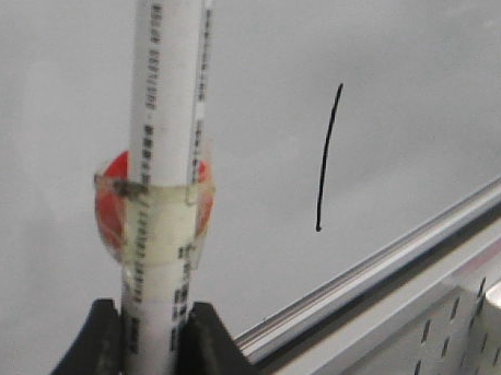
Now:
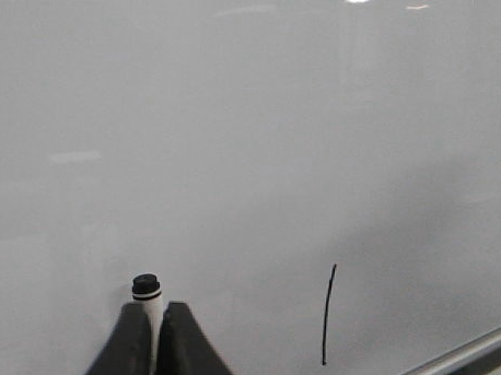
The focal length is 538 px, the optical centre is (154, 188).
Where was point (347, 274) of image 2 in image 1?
[362, 102]
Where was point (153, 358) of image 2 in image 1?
on the gripper
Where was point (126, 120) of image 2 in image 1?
out of view
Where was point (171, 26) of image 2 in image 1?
out of view
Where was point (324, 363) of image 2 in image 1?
[319, 229]
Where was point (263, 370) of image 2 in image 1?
[239, 248]
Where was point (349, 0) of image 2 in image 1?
out of view
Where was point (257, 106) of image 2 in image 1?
out of view
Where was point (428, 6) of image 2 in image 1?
out of view
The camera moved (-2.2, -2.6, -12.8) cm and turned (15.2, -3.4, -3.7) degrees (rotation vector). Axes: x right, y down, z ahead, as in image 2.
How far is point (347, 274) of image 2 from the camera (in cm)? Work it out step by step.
Match in image 1: (362, 102)
Lens distortion: small
Without the rotation = (362, 102) rotated by (-15.2, 3.4, 3.7) degrees = (399, 260)
Disparity in x = 399 - 347 = 52 px
Pixels from centre = 399 - 154 = 245 px
Depth = (focal length * move right - pixels from centre * move ahead) / disparity = (538 * (-2.2) - 245 * (-12.8)) / 52 = (-1183.6 - (-3136)) / 52 = 1952.4 / 52 = 37.5 cm
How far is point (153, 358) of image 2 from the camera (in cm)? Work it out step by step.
Match in image 1: it moves with the camera, so can't triangulate
Depth: about 10.2 cm
